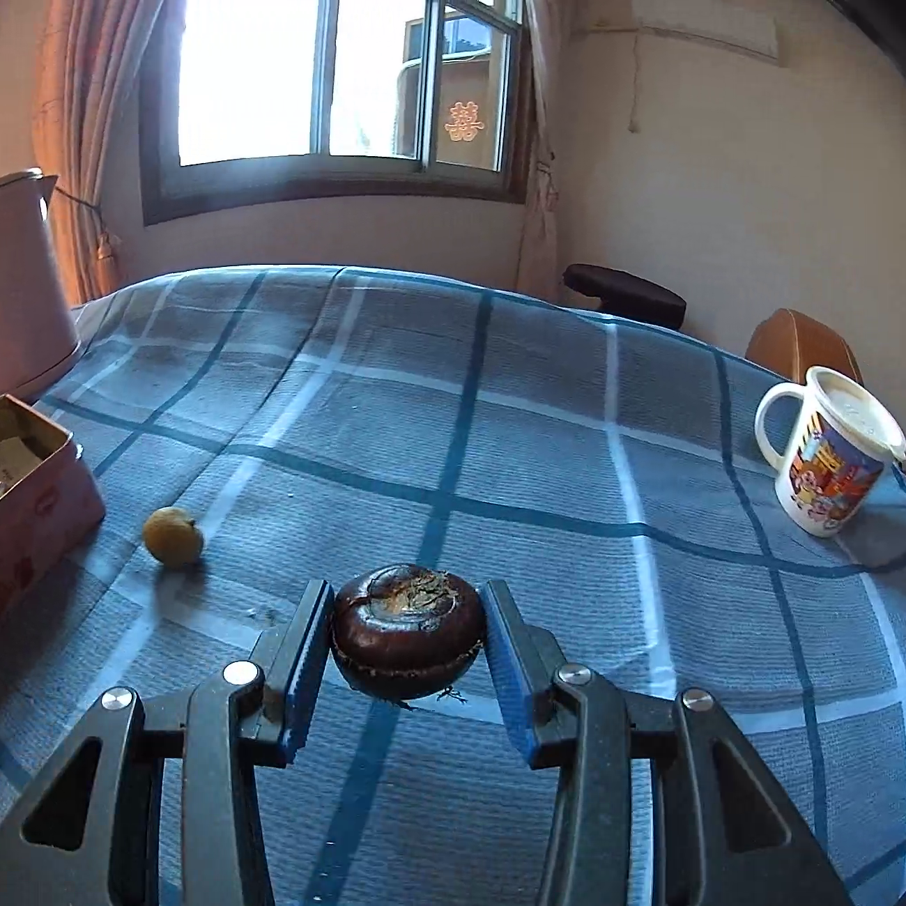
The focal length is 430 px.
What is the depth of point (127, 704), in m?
0.061
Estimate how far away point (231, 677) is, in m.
0.074
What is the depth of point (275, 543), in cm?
18.3
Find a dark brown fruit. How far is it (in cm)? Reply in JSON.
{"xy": [408, 627], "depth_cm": 10.0}
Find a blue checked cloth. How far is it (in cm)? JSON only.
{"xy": [342, 423], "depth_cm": 25.7}
